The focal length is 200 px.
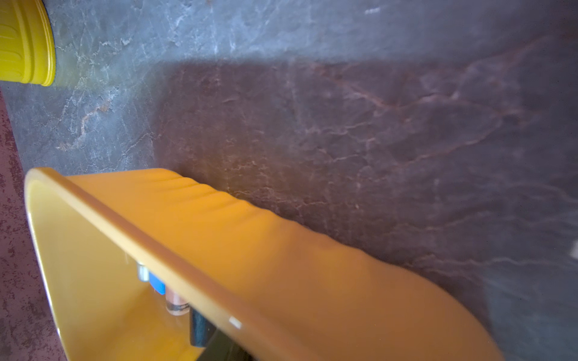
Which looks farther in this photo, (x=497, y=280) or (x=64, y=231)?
(x=64, y=231)

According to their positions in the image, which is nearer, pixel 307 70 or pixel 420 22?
pixel 420 22

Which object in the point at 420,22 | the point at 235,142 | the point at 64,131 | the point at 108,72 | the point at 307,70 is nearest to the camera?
the point at 420,22

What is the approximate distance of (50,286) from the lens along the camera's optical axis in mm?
132

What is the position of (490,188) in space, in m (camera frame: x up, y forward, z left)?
(-0.004, 0.069, -0.070)

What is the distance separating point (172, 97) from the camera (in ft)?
0.451

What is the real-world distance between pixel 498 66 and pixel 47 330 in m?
0.867

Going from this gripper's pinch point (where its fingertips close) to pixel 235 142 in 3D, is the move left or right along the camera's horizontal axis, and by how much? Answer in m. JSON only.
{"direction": "left", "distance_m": 0.029}

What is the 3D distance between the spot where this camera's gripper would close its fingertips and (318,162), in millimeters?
59

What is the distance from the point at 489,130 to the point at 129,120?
223mm

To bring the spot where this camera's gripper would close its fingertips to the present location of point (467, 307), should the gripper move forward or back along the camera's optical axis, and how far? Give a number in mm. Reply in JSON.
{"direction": "back", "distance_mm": 17}

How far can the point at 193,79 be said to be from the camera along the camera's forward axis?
0.410 ft

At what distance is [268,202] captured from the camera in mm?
116

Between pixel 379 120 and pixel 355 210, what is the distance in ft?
0.123

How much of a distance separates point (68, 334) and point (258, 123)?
19.6 cm

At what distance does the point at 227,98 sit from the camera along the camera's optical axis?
0.115 meters

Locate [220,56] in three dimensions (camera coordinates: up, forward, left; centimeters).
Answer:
(6.2, 11.2, 3.5)

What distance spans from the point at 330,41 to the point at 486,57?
5.2 cm

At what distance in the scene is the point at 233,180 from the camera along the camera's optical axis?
0.412 feet

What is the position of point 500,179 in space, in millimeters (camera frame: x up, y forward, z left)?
(-1, 67, -72)

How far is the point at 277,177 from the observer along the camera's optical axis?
4.31 inches

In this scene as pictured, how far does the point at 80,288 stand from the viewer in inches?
5.69

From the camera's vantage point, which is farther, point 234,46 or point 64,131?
point 64,131

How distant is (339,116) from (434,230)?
2.25 inches

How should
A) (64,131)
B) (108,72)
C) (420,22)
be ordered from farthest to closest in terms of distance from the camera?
(64,131)
(108,72)
(420,22)

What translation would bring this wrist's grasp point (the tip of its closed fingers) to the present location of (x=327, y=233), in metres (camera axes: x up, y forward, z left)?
(0.024, 0.006, -0.021)

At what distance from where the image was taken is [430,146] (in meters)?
0.075
